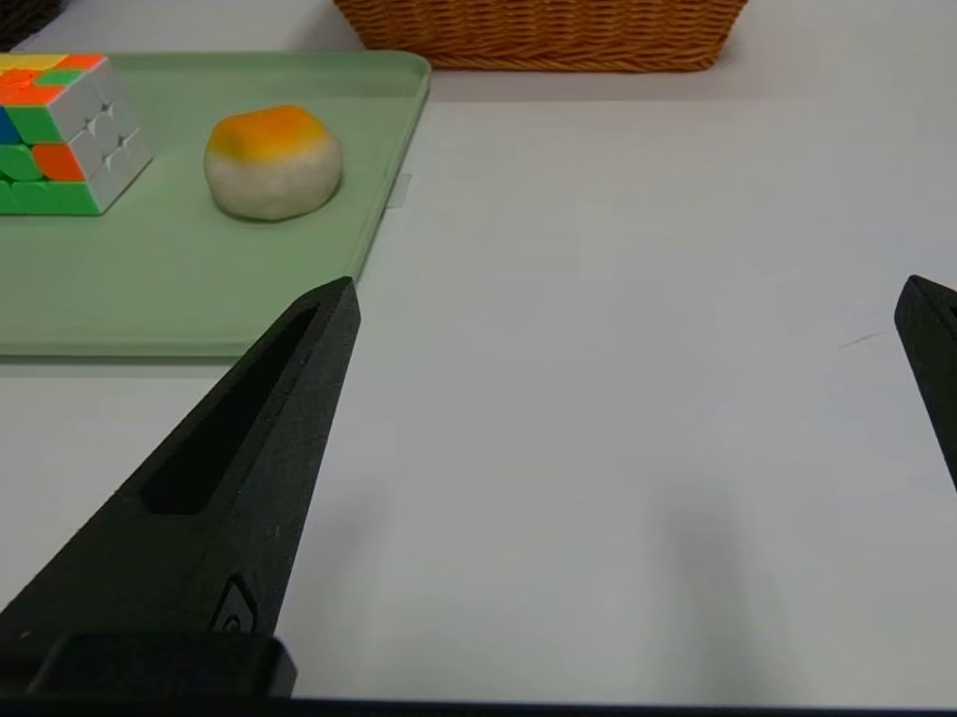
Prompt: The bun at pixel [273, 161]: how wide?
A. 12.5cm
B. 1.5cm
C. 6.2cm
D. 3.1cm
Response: C

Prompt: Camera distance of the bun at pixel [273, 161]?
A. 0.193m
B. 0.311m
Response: B

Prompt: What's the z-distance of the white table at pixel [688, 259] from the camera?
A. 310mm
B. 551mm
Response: A

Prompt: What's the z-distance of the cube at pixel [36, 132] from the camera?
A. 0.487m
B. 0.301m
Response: B

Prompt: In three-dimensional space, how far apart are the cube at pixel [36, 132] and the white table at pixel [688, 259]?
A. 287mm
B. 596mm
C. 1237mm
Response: A

